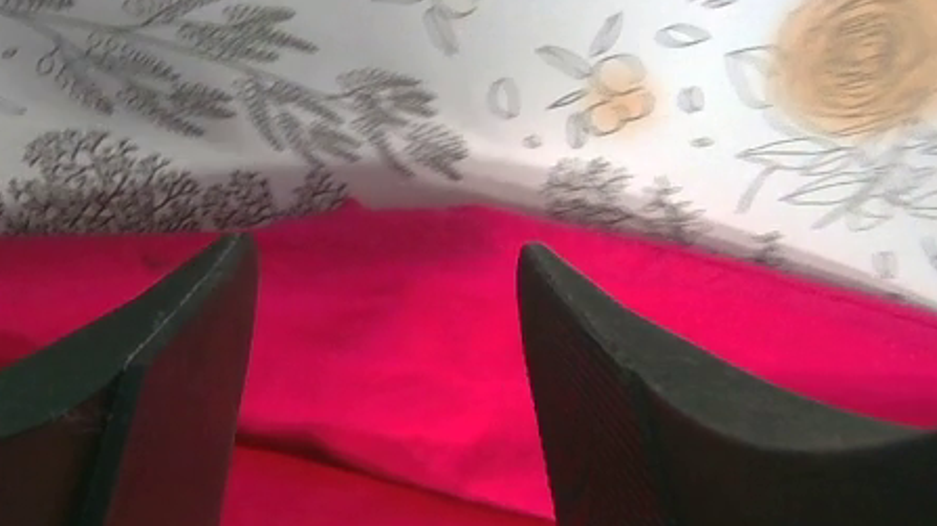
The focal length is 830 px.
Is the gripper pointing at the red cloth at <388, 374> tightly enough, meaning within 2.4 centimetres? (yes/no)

No.

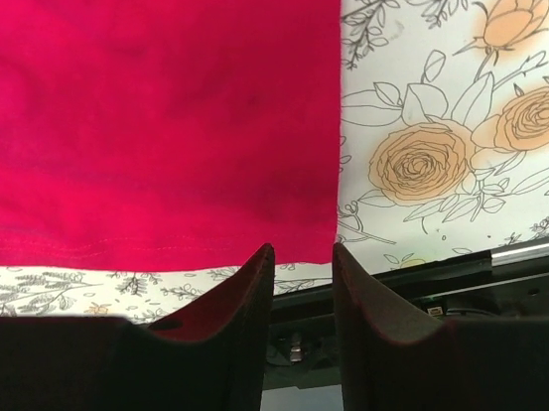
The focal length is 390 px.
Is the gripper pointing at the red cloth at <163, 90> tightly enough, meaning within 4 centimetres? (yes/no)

No.

